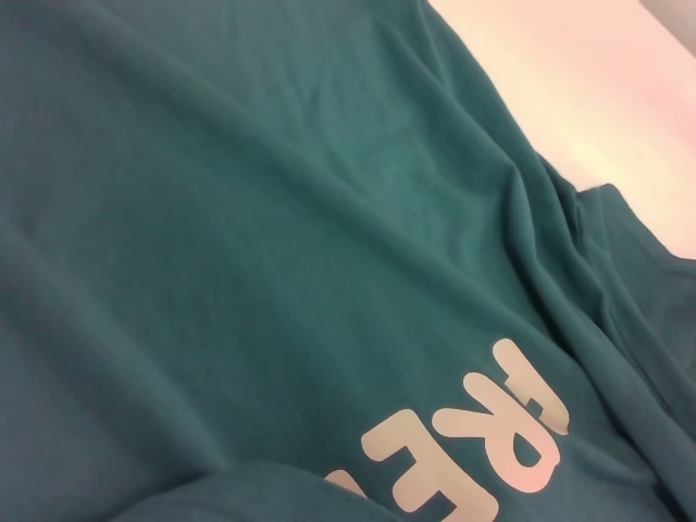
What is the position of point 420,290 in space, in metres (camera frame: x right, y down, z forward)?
(0.037, 0.012, 0.306)

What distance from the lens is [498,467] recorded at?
0.881ft

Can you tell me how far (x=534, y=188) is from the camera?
0.367 metres

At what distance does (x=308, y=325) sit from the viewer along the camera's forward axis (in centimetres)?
27.0

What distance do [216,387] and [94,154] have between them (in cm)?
10.8

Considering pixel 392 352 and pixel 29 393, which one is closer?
pixel 29 393

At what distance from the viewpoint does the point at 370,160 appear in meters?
0.341

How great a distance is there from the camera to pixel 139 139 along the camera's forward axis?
283 mm

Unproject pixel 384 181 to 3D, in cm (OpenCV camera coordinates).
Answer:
(2.2, -4.3, 33.6)

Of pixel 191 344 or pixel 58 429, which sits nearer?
pixel 58 429

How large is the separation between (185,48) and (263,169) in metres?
0.079

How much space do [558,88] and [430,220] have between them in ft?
0.697

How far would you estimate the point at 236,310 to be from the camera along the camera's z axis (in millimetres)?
259

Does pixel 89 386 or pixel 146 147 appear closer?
pixel 89 386

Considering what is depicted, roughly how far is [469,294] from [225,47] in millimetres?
175

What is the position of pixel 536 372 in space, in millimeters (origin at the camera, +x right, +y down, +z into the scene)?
(90, 49, 307)

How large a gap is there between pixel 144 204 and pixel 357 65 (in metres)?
0.171

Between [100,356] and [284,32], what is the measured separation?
0.737ft

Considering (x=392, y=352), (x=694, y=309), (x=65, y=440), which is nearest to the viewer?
(x=65, y=440)

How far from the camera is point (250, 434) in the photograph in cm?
23.5

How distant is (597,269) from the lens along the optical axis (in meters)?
0.357

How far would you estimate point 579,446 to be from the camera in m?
0.289

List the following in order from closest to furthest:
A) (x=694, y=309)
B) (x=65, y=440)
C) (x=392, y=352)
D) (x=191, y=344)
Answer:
(x=65, y=440), (x=191, y=344), (x=392, y=352), (x=694, y=309)
